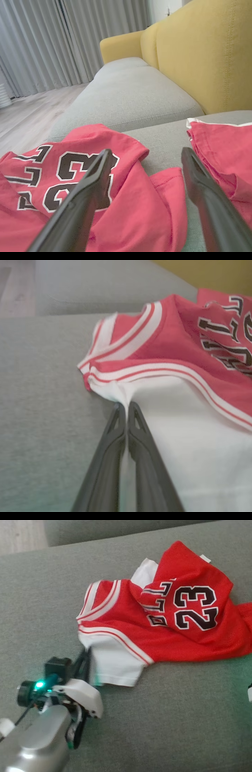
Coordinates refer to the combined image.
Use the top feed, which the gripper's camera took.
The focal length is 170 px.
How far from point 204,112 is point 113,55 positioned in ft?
7.60

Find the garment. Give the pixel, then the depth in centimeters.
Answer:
[60, 175], 22.8 centimeters

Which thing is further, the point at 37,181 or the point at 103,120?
the point at 103,120

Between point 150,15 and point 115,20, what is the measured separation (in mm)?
641

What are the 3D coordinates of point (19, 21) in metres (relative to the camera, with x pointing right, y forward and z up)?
(-1.845, 3.259, 1.813)

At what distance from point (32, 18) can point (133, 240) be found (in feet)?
13.13

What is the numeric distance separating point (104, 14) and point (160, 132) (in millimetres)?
3475

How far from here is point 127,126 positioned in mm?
557

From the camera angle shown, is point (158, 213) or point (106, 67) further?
point (106, 67)

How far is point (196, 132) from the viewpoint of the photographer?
23.0 centimetres

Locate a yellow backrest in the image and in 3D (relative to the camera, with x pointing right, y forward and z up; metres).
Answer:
[234,53], at (0.288, 0.439, 0.194)

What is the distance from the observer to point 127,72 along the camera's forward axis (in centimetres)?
123.1

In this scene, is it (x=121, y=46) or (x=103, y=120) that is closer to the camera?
(x=103, y=120)

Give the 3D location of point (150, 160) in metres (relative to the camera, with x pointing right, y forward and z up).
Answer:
(0.040, 0.272, -0.056)

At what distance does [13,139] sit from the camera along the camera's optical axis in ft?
5.36

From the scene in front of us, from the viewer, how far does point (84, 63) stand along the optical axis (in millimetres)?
3523

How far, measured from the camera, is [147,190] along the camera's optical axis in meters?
0.18

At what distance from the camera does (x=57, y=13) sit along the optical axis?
321.0 centimetres

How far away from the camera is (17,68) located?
356.2cm
